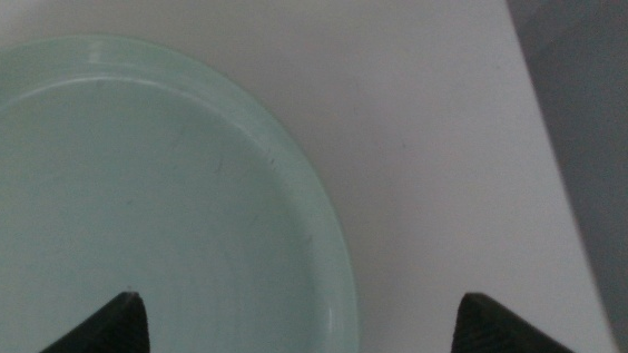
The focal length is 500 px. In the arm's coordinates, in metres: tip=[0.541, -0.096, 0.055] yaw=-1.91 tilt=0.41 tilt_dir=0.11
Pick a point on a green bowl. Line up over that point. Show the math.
Green bowl: at (114, 178)
Where the gripper would land: (322, 293)
Offset right in the image ≈ -0.076 m
Offset up in the image ≈ 0.040 m
Image right, in the arm's axes = (cos(yaw), sin(yaw)) = (cos(-1.91), sin(-1.91)) = (-0.333, -0.943)
Image up, in the arm's axes = (-sin(yaw), cos(yaw)) = (0.943, -0.333)
Move = offset right · image right + offset up · image up = -0.076 · (-0.333, -0.943) + 0.040 · (0.943, -0.333) = (0.063, 0.058) m
New position = tip + move = (0.541, -0.096) + (0.063, 0.058) = (0.604, -0.038) m
Distance to move = √(0.063² + 0.058²) = 0.086 m
Lined up before the move (within 0.02 m)? 0.086 ≥ 0.02, so no
